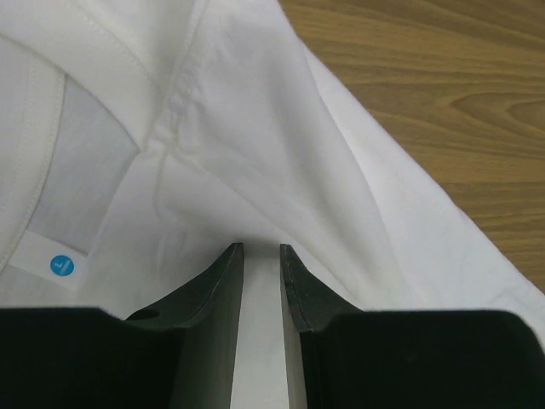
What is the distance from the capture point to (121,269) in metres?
0.14

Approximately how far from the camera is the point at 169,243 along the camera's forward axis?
0.14 m

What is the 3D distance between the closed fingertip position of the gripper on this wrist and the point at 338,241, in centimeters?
4.2

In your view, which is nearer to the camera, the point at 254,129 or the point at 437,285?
the point at 254,129

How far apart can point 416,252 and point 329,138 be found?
0.09 meters

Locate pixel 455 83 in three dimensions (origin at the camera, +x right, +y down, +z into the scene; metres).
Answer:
(0.099, -0.069, 0.182)

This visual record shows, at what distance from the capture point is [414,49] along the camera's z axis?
0.17 meters

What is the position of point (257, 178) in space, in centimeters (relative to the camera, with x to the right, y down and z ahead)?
(-0.8, -1.3, 14.7)

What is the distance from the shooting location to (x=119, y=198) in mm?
134

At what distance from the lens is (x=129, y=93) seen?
0.419 feet

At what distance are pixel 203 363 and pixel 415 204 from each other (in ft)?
0.50

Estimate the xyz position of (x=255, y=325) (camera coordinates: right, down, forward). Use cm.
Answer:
(-1.0, 5.9, 16.6)

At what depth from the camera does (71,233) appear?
130mm

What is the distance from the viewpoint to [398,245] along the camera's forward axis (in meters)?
0.19

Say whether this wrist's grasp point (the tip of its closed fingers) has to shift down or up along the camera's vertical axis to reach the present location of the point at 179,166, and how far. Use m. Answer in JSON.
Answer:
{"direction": "up", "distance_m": 0.036}

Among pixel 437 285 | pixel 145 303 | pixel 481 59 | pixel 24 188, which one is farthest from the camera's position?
pixel 437 285

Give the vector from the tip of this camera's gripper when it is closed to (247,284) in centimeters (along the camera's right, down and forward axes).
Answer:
(-0.7, 1.7, 1.1)

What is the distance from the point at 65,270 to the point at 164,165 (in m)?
0.06

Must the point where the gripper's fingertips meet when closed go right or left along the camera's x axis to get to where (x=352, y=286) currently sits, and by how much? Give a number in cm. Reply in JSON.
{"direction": "right", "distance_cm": 4.8}

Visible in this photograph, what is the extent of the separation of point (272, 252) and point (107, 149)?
8.3cm

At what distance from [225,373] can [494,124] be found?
0.667ft

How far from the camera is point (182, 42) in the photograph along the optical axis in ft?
0.43

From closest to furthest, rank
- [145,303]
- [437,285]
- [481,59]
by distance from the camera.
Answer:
[145,303], [481,59], [437,285]

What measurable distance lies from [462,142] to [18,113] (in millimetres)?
215

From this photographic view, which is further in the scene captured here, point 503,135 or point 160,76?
point 503,135

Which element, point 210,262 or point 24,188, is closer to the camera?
point 24,188

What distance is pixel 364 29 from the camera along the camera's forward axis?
157 millimetres
